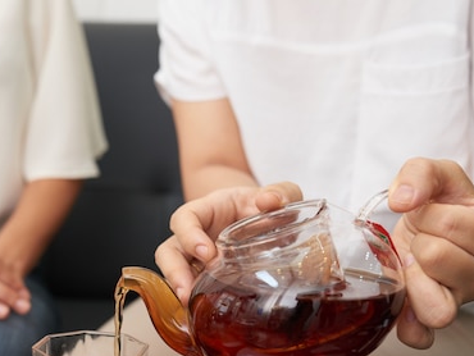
Q: Is the surface at (203, 91) less than 3 m out from the lens?
A: Yes.
Q: Tell me the distance from the viewpoint to the surface at (415, 138). (Unit: m) Just the number.
A: 1.37
Q: The glass teapot — depth? (Unit: m) Just the number.
A: 0.94
Q: If I'm looking through this camera, how far away is the surface at (428, 94)? (Unit: m) Just the number.
A: 1.36
Q: need distance the surface at (203, 91) to the glass teapot located at (282, 295)
(Unit: m) Just the number.
A: 0.55
Q: distance from the surface at (247, 141) to the surface at (415, 138)? (Unit: m) Just the number.
A: 0.16
